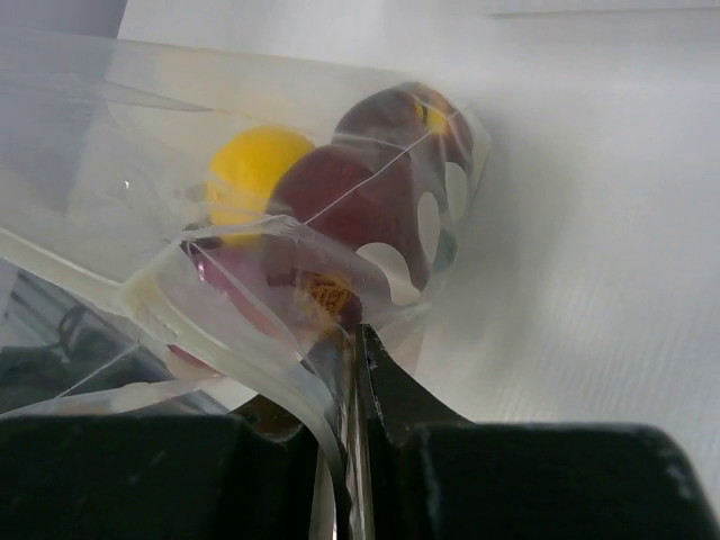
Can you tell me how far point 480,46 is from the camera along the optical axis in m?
0.290

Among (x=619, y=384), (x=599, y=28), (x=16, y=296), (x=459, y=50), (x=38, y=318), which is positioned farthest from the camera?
(x=16, y=296)

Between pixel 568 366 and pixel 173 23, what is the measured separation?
1.715 feet

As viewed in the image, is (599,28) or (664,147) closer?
(664,147)

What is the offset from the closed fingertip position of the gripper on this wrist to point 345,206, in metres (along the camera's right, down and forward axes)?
(-0.002, -0.046, 0.022)

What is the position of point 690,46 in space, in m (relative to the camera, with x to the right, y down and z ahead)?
(0.173, -0.119, 0.228)

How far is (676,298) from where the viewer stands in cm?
21.7

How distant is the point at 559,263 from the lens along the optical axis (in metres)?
0.248

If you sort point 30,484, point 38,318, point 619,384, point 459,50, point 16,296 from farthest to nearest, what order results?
point 16,296 → point 38,318 → point 459,50 → point 619,384 → point 30,484

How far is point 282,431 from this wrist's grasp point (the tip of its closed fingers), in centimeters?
8.2

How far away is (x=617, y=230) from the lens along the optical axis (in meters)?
0.235

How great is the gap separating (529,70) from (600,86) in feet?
0.143

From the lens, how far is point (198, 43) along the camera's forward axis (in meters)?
0.457

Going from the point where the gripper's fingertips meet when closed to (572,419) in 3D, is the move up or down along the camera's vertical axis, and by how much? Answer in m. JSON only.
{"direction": "down", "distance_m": 0.058}

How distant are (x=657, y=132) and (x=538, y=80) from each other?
7.5 cm

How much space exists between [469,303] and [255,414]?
0.699 feet

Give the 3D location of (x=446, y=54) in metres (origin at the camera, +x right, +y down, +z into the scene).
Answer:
(0.060, -0.152, 0.303)

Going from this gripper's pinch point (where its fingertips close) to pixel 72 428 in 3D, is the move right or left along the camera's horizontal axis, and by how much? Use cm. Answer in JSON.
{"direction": "left", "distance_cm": 1.8}

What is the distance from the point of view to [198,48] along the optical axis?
454mm

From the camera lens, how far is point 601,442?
1.30 inches

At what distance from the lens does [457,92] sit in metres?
0.294

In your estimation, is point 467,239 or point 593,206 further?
point 467,239

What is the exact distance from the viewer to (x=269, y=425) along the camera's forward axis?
7.1cm

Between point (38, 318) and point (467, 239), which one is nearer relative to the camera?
point (467, 239)

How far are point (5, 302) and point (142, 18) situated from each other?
42.0 cm

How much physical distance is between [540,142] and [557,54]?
0.055 meters

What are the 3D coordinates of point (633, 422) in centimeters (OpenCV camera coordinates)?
(13.8, 7.5, 22.0)
